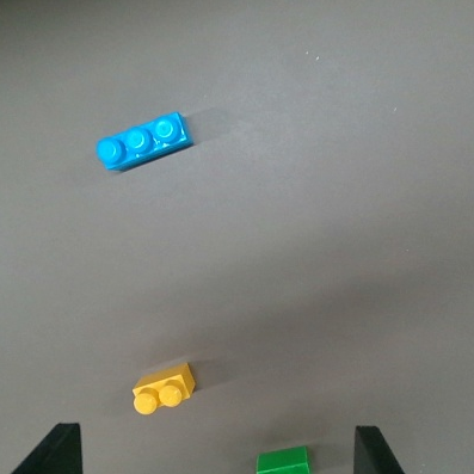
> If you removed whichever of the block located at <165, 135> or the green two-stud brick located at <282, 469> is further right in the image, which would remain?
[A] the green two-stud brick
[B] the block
B
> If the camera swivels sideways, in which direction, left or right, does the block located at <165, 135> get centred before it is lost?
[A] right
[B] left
B
